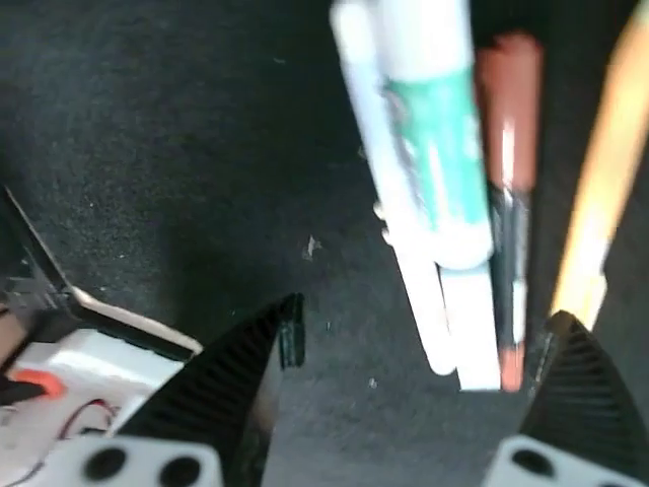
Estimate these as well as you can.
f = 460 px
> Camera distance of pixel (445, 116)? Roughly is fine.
115 mm
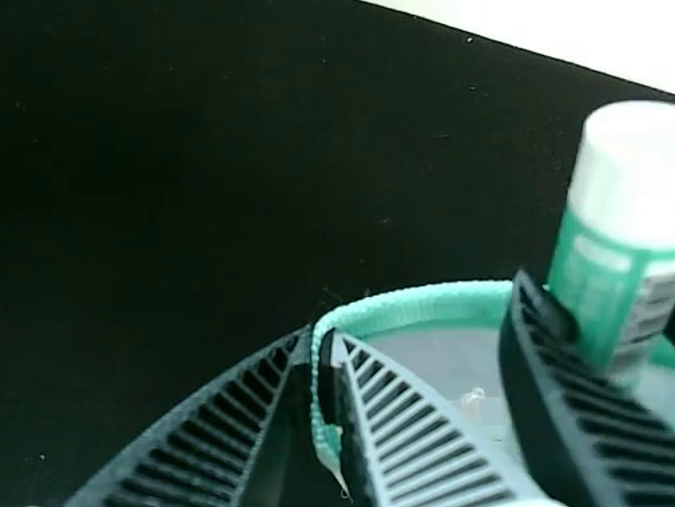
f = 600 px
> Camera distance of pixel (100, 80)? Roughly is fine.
316 mm
